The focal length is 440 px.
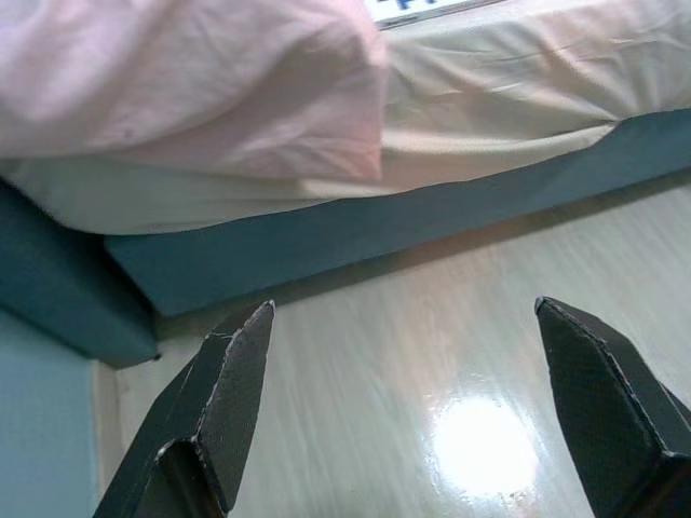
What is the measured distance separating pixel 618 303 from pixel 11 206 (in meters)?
0.877

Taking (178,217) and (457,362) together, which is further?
(457,362)

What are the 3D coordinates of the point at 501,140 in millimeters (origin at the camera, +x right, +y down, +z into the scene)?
(182, -140, 535)

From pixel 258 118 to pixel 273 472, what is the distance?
51.2 centimetres

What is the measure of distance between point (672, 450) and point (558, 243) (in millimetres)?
876

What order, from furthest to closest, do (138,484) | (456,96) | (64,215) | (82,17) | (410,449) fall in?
(410,449)
(456,96)
(64,215)
(82,17)
(138,484)

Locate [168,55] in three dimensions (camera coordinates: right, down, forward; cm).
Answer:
(-11.7, -12.8, 28.2)

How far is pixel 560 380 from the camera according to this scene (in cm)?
9.8

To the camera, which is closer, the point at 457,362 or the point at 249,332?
the point at 249,332

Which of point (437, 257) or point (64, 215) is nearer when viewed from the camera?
point (64, 215)

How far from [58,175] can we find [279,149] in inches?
6.88

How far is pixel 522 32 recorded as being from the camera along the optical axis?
1.485 feet

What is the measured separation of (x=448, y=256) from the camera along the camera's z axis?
0.841m

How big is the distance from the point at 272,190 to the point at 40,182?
186 millimetres

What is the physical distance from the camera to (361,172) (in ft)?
1.321

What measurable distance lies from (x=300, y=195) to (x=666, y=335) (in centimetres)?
69.9

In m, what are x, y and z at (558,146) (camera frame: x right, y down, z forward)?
(0.271, -0.143, 0.576)

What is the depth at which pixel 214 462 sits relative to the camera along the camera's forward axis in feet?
0.239

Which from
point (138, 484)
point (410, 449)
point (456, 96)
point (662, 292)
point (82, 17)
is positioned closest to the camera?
point (138, 484)

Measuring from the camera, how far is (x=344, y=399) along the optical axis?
698 mm

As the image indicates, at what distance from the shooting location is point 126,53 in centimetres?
27.0

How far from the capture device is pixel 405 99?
1.470 feet

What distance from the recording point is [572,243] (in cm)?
85.8
